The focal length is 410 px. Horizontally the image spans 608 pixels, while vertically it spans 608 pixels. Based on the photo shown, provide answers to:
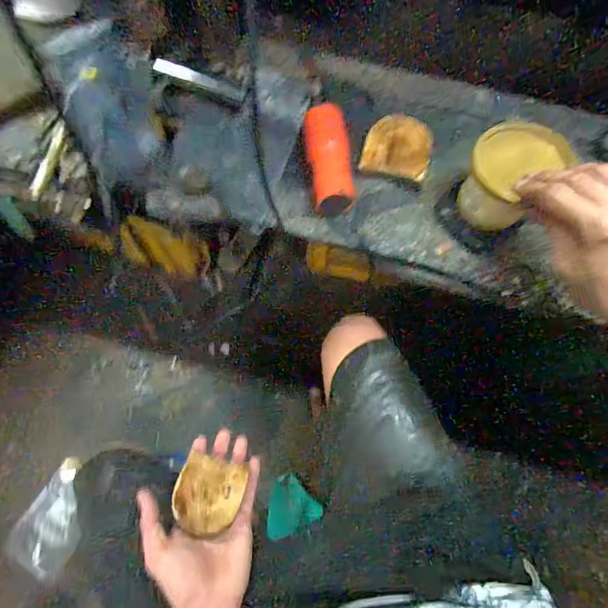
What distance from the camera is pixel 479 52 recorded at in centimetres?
51.7

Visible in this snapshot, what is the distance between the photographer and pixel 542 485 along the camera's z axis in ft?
1.323

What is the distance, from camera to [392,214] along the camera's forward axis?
47.1 centimetres

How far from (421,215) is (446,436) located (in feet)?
0.813

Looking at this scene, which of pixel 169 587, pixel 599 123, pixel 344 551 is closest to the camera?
pixel 169 587

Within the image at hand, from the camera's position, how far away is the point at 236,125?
0.532 metres

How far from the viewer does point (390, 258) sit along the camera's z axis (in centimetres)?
45.4

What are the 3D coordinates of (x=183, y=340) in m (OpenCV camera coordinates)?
(-0.158, 0.048, 0.541)

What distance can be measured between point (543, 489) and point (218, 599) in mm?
334

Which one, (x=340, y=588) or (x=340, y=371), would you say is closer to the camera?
(x=340, y=588)

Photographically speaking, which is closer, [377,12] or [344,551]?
[344,551]

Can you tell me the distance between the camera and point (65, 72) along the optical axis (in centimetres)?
47.6

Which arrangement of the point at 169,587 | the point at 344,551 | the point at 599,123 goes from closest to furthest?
the point at 169,587 → the point at 344,551 → the point at 599,123

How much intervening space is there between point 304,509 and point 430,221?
1.154ft

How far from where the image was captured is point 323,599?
1.369 ft

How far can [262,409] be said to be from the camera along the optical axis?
1.780 feet

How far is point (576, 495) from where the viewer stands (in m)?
0.384

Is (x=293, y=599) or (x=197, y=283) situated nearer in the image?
(x=293, y=599)

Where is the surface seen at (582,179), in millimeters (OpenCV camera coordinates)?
(230, -103, 342)

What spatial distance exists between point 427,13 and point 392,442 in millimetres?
520

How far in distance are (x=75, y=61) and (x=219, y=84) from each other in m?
0.163

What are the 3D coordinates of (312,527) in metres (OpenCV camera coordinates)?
(0.009, 0.246, 0.455)

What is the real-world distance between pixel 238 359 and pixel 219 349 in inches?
1.12
